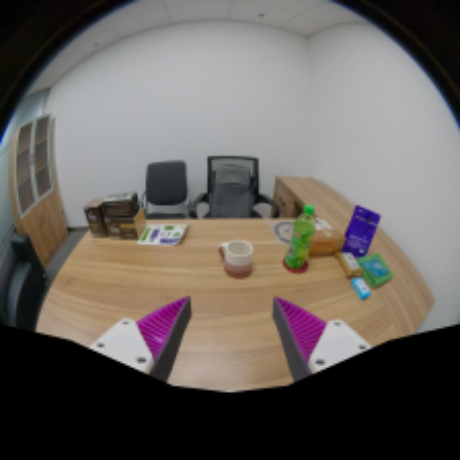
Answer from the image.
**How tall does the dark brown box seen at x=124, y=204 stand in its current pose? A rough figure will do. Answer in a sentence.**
The dark brown box seen at x=124, y=204 rises 17 centimeters from the table.

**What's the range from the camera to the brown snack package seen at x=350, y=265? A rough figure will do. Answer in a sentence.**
The distance between the lens and the brown snack package seen at x=350, y=265 is 49 centimeters.

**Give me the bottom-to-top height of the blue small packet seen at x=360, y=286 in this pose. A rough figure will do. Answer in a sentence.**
As it sits, the blue small packet seen at x=360, y=286 is 2 centimeters tall.

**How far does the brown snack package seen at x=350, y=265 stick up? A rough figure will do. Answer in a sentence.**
As it sits, the brown snack package seen at x=350, y=265 is 3 centimeters tall.

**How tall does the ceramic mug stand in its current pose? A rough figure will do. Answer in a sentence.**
The ceramic mug stands 8 centimeters high.

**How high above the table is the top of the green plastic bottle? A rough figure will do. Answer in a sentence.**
The top of the green plastic bottle is 19 centimeters above the table.

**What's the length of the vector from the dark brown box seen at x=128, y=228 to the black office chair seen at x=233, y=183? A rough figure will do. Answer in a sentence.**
As the crow flies, the dark brown box seen at x=128, y=228 to the black office chair seen at x=233, y=183 is 86 centimeters.

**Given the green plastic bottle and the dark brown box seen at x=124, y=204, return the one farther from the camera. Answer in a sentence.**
Looking at the green plastic bottle and the dark brown box seen at x=124, y=204, the one further back is the dark brown box.

